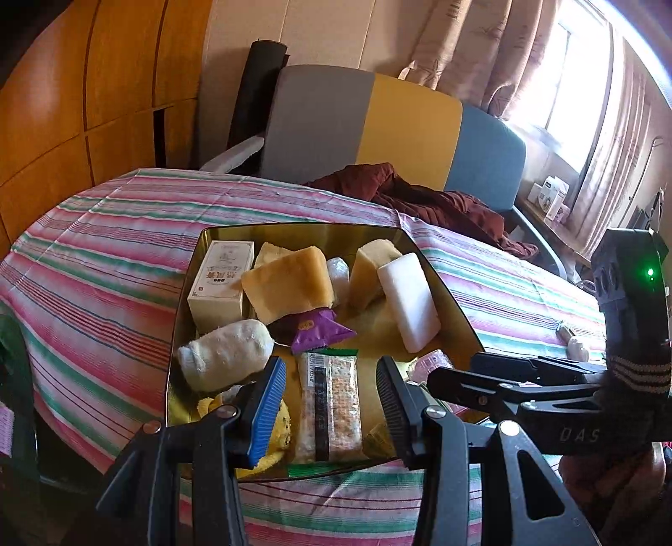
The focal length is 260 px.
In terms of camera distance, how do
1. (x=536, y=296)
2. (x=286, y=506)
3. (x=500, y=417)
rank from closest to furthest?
1. (x=500, y=417)
2. (x=286, y=506)
3. (x=536, y=296)

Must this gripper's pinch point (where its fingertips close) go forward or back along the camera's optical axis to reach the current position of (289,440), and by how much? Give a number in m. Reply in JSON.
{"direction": "forward", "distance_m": 0.034}

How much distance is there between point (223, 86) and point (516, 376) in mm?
1521

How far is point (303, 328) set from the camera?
8.74 inches

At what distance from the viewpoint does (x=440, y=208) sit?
606 millimetres

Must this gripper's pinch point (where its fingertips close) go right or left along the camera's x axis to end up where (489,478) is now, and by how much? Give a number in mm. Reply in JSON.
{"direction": "right", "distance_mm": 49}

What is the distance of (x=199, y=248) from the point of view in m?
0.265

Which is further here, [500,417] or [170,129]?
[170,129]

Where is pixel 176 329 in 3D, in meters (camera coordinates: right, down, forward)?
(-0.126, 0.029, 0.185)

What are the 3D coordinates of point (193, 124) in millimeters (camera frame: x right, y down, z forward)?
(-711, -882, 996)

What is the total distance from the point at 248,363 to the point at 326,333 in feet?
0.243

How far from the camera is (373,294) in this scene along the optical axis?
28.7 centimetres

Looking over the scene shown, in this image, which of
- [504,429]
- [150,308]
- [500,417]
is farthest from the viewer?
[150,308]

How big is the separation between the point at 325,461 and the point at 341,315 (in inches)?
6.57

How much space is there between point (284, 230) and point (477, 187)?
0.968 meters

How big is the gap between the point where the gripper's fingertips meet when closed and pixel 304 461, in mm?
88

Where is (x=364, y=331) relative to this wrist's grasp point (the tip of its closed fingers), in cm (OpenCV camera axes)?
(3.8, 0.6, 15.3)

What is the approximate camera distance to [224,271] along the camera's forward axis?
0.239 m

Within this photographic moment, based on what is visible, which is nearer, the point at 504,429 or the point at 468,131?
the point at 504,429

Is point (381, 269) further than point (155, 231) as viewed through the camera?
No

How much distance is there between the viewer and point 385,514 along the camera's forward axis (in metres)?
0.149

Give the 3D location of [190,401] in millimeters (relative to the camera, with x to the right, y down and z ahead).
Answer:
(-117, 90, 182)

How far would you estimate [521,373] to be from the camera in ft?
0.497

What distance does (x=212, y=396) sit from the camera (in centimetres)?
18.3

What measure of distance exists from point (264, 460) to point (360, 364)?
0.137 meters

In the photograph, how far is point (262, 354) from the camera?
0.188 meters

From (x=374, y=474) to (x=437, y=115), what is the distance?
43.72 inches
